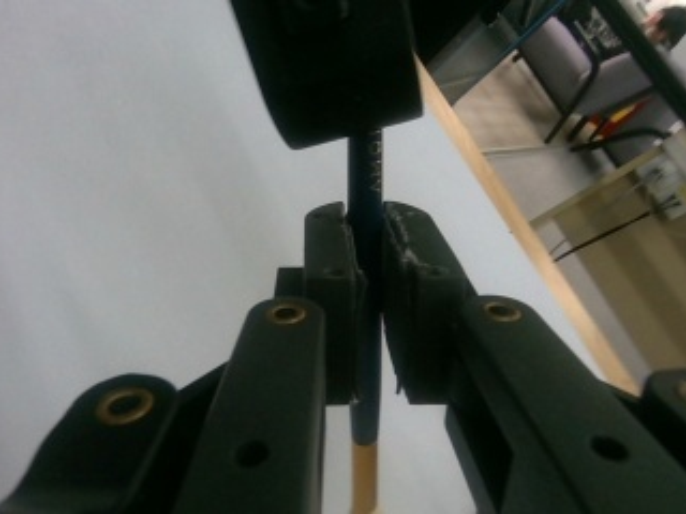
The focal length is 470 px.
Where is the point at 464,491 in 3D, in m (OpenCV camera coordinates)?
(0.059, 0.116, 0.230)

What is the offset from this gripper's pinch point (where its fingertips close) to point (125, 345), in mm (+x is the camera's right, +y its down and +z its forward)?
(-83, 25, 51)

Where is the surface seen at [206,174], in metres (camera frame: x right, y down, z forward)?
(-0.066, -0.040, 0.224)

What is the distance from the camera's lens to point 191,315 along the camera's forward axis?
0.185 m

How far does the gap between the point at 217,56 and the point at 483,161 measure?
0.317 m

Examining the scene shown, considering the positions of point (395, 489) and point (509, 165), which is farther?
point (509, 165)

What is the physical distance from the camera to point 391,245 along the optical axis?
3.72 inches

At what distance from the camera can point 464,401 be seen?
0.076 m

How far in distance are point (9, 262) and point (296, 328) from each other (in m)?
0.133

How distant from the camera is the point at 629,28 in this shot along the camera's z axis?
0.914m

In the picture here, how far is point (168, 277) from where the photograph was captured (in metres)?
0.186

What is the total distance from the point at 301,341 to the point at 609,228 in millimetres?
1563

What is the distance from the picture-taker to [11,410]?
134 millimetres

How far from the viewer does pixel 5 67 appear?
18.5 cm

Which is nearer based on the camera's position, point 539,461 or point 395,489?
point 539,461

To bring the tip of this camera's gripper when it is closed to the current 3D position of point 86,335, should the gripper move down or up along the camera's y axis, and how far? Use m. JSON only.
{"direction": "down", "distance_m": 0.020}

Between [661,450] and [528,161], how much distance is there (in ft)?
9.469

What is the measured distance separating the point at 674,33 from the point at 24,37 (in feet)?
14.328

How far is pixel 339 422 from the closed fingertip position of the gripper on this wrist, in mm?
113

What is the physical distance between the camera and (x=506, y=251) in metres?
0.385

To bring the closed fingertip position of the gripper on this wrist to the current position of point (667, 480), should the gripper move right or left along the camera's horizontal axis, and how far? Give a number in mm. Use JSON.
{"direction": "right", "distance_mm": 25}

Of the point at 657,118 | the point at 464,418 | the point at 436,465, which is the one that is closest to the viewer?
the point at 464,418

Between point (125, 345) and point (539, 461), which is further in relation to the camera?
point (125, 345)

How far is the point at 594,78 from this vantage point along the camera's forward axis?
2907mm

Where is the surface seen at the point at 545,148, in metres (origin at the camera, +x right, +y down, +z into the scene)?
(1.301, -0.697, 3.020)

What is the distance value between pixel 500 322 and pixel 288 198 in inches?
7.61

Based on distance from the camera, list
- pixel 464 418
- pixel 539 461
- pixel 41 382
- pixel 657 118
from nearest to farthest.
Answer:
pixel 539 461 < pixel 464 418 < pixel 41 382 < pixel 657 118
